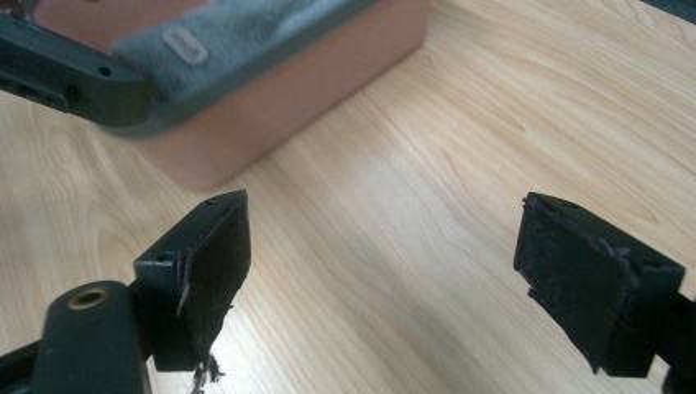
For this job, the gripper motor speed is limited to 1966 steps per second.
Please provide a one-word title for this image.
Workspace

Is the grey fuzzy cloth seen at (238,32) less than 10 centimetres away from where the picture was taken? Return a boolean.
false

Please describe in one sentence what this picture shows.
Two black gripper fingers are held open above a light wood-grain surface, with a pink, dark-rimmed container holding grey fuzzy material behind them and part of a black arm at the upper left.

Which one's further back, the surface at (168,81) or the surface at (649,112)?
the surface at (649,112)

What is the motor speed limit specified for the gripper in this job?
1966 steps per second

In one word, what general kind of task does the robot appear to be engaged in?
Manipulation

